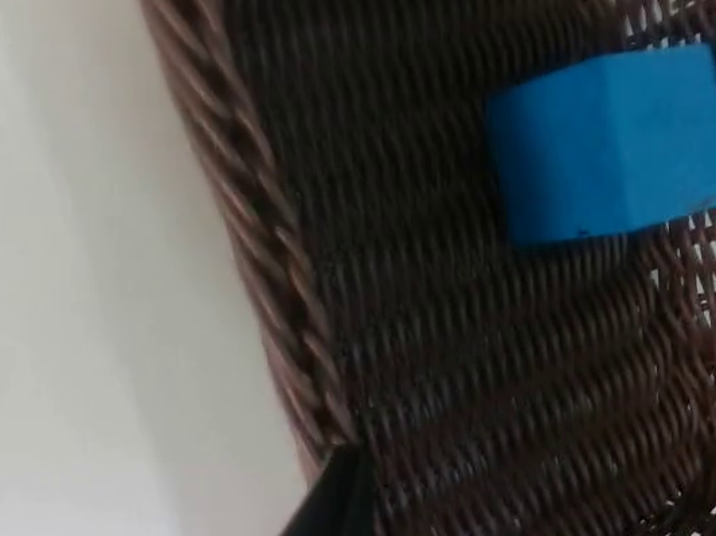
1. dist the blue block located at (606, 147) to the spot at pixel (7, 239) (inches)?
6.5 in
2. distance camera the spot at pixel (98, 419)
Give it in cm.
Approximately 23.2 cm.
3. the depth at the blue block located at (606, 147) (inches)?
The depth is 9.0 in.
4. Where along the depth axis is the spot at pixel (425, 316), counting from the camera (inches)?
Estimated at 10.3 in.
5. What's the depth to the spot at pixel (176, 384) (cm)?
Somewhere near 24.1 cm.
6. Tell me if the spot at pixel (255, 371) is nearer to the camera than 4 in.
nope
